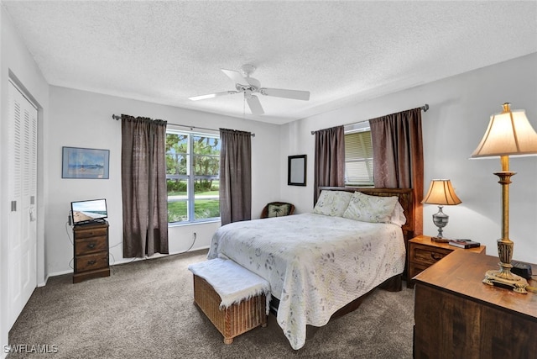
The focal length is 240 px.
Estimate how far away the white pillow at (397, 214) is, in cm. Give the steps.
Endpoints: (399, 202), (391, 223)
Physical size ≈ 29.4 cm
Apparent size = √((399 - 391)² + (223 - 202)²) = 22 px
Distance from the camera = focal length · physical size / apparent size = 240 · 29.4 / 22 = 320.7 cm
